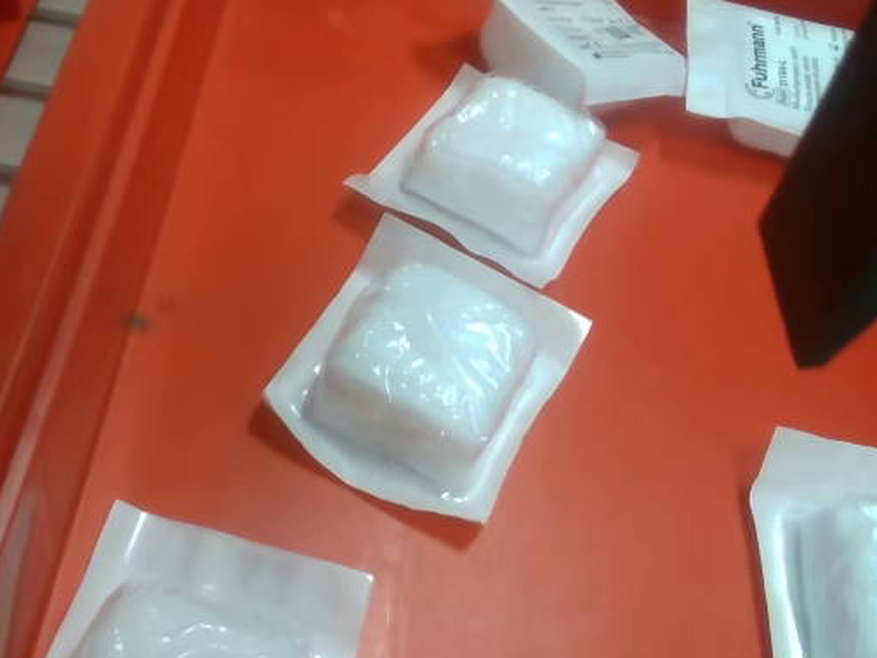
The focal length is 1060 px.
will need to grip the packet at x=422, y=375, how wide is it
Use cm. 6.7
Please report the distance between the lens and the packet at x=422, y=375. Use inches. 11.0
